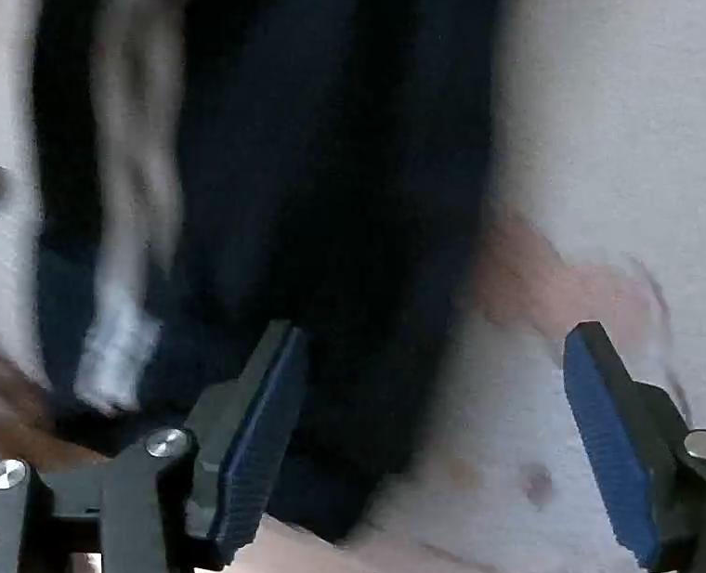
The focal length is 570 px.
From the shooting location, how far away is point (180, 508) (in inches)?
3.08

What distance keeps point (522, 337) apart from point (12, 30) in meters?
0.390

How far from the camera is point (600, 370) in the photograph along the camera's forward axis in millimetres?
97

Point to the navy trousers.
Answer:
(321, 66)

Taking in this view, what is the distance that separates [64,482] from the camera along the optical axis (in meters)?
0.082

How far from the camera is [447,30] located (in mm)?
165

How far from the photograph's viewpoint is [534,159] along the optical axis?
0.523 ft

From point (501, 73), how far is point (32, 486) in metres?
0.163

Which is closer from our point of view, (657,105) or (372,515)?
(657,105)

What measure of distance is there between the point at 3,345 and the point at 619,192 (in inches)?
13.20

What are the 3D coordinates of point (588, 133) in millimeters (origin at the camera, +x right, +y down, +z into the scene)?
(68, -44, 152)

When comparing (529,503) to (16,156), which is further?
(16,156)

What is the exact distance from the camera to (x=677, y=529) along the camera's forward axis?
0.064 meters

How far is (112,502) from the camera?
0.242ft

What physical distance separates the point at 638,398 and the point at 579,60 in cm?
11.1

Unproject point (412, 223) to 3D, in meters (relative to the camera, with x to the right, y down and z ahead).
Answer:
(0.018, -0.019, 0.168)

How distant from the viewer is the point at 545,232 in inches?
6.23
